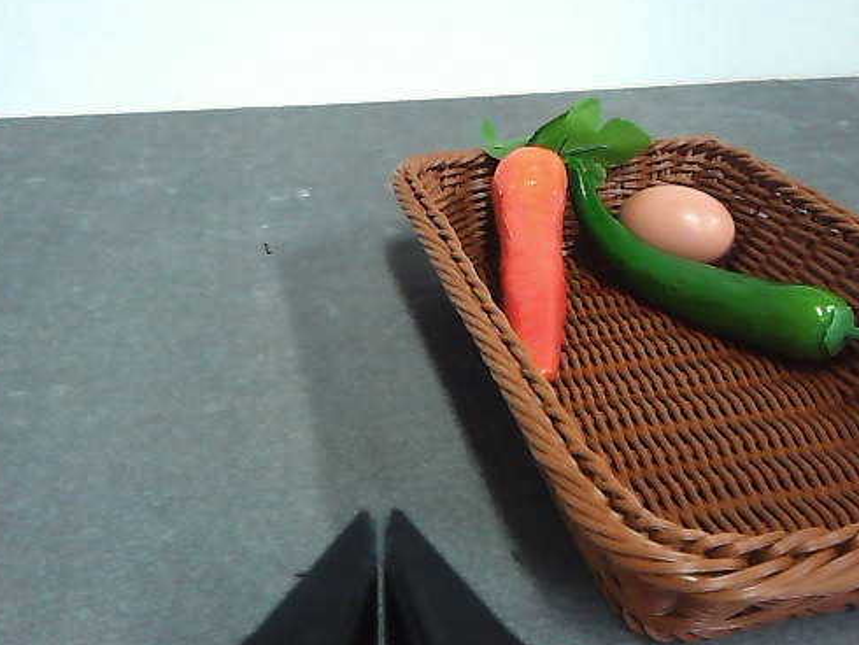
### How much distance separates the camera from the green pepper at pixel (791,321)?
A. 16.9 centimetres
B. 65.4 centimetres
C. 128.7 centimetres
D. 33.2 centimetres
D

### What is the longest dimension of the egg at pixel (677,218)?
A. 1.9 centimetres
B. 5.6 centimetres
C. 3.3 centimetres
B

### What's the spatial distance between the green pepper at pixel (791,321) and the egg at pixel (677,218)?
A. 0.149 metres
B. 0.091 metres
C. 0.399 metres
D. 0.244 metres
B

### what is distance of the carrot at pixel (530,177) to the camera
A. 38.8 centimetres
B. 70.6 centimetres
A

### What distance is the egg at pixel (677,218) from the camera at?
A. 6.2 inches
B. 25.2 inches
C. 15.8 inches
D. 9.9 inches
C

